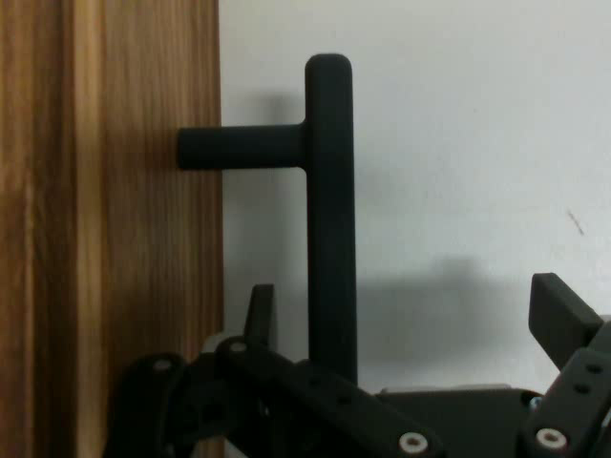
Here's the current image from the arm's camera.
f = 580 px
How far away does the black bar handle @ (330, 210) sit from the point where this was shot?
17.8 centimeters
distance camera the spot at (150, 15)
16.9 centimeters
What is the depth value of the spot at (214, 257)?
23.0 centimeters
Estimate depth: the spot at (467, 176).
23.2 centimeters
